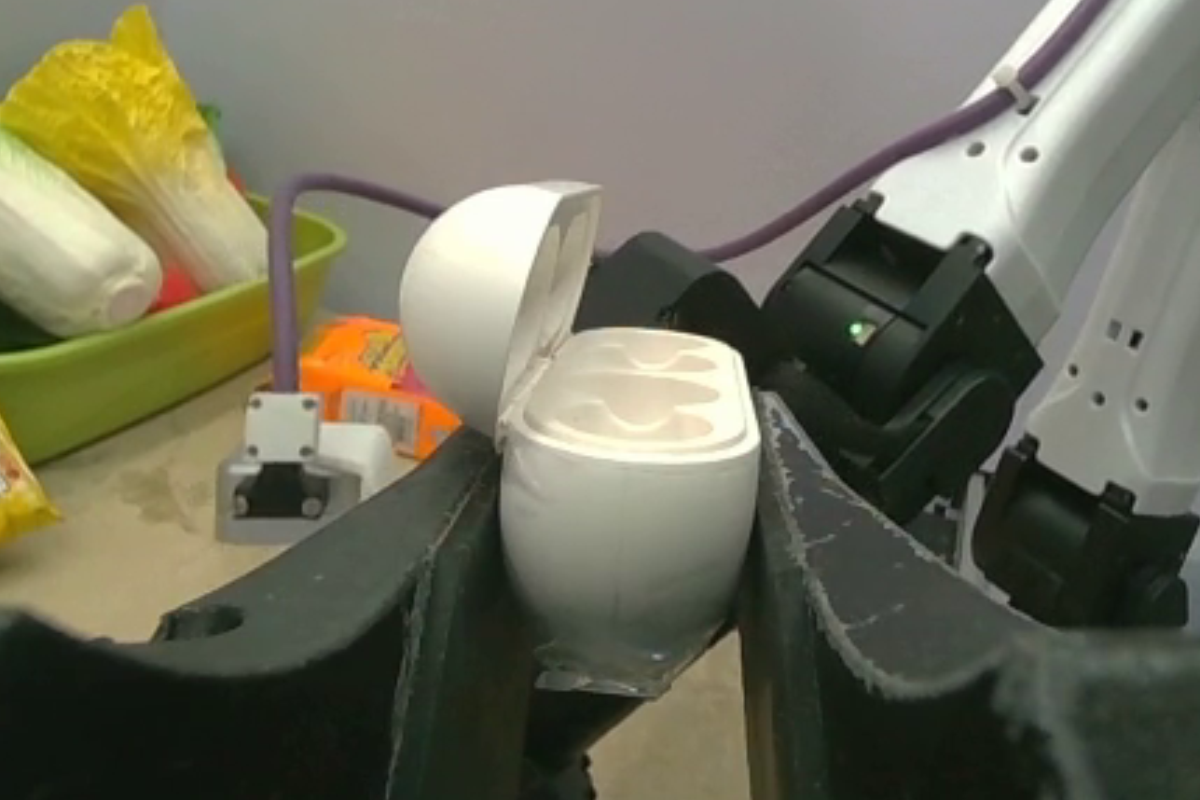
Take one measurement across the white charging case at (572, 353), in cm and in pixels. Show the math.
Physical size ≈ 5.3 cm
Endpoints: (501, 189), (701, 648)
Apparent size = √((701 - 501)² + (648 - 189)²) = 501 px
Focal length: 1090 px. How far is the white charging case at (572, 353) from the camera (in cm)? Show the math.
Depth = focal length × physical size / apparent size = 1090 × 5.3 / 501 = 11.5 cm
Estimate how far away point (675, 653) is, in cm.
11.3
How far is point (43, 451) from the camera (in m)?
0.578
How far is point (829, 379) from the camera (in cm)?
33.2
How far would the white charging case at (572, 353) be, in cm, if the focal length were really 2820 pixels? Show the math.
Depth = focal length × physical size / apparent size = 2820 × 5.3 / 501 = 29.8 cm
